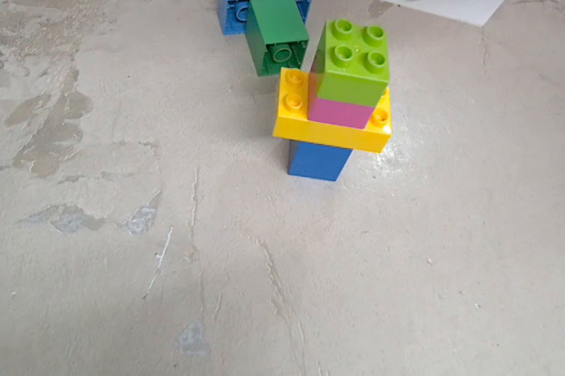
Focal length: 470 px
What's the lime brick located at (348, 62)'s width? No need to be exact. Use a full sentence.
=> The real width of the lime brick located at (348, 62) is roughly 4 centimetres.
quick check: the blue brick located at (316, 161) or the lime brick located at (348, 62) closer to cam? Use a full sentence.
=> Of the blue brick located at (316, 161) and the lime brick located at (348, 62), the one in front from the camera's view is the lime brick.
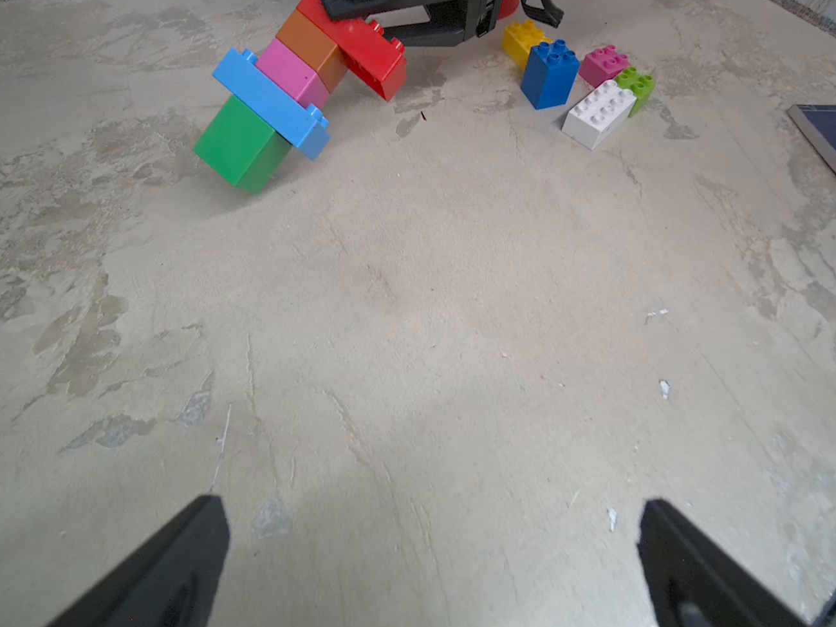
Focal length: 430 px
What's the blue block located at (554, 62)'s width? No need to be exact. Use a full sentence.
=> The real width of the blue block located at (554, 62) is roughly 4 centimetres.
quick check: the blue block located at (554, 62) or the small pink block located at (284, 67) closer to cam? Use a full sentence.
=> Of the blue block located at (554, 62) and the small pink block located at (284, 67), the one in front from the camera's view is the small pink block.
